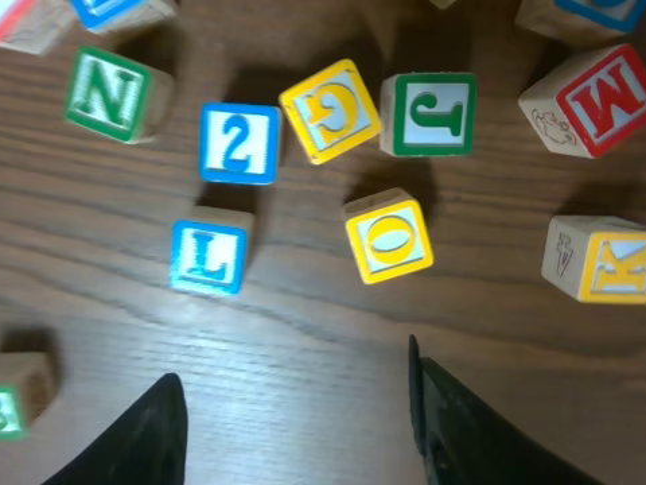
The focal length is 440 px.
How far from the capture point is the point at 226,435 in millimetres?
238

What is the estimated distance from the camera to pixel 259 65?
0.185 m

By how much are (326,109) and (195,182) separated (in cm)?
7.3

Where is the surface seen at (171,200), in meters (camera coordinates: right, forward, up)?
(-0.072, 0.201, 0.020)

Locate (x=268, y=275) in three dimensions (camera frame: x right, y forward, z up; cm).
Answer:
(-2.7, 21.3, -1.6)

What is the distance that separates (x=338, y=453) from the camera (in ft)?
0.795

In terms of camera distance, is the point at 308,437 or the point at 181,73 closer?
the point at 181,73

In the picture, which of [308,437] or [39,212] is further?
[308,437]

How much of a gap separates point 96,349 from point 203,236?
104 millimetres

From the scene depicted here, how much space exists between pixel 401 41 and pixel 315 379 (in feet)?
0.545

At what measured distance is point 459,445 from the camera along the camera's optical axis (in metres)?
0.072

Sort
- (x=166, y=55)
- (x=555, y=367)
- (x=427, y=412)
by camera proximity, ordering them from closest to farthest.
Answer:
(x=427, y=412), (x=166, y=55), (x=555, y=367)

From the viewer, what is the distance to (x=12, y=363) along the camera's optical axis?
21.2 centimetres

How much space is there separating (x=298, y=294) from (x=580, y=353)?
146mm

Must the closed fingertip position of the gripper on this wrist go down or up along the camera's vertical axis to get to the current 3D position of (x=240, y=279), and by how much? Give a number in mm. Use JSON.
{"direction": "up", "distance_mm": 19}

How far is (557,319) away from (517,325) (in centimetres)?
2.0

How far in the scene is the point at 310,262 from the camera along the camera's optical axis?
0.211 metres

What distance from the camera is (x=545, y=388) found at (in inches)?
9.26

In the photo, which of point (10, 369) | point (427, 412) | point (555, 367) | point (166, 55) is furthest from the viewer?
point (555, 367)

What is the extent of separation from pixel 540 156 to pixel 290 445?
19.3cm

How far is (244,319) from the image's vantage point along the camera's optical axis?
219mm

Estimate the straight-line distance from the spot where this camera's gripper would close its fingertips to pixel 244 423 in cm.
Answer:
15.9

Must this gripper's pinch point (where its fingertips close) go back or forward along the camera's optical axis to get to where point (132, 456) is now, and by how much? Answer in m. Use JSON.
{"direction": "back", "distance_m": 0.031}

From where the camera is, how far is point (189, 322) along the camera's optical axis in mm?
218

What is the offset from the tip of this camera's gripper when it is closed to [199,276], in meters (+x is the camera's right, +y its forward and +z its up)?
(-0.043, 0.084, 0.020)

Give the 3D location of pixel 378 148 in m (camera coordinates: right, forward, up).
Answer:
(0.024, 0.198, 0.042)

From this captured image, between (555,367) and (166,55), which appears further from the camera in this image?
(555,367)
